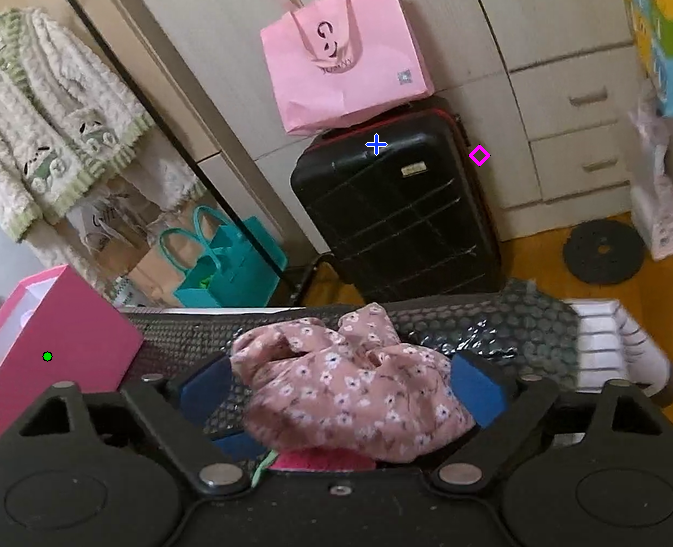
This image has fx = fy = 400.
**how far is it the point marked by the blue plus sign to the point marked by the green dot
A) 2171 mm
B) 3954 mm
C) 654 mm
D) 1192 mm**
C)

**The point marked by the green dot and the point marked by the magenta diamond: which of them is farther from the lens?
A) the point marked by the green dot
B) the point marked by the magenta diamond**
B)

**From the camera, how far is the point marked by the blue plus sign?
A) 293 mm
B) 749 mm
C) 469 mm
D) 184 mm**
B)

